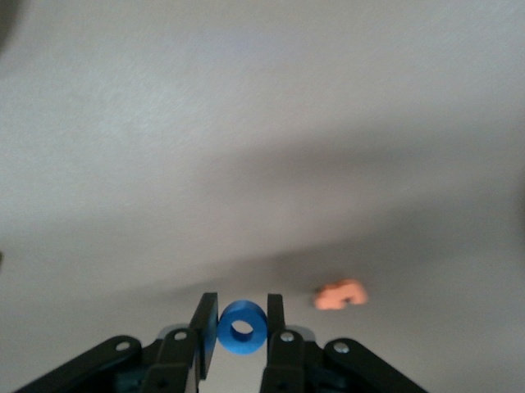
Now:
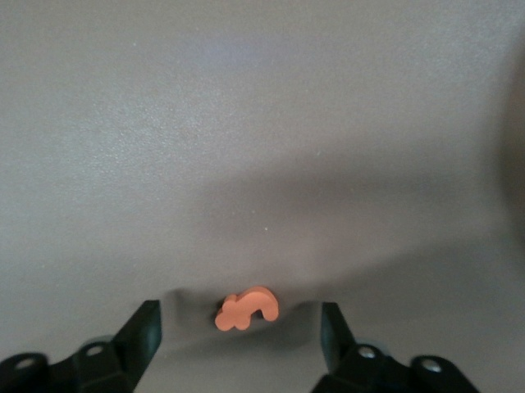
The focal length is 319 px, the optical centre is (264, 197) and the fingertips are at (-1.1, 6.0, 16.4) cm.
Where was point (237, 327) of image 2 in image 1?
[332, 308]
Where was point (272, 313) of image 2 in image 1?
[361, 299]
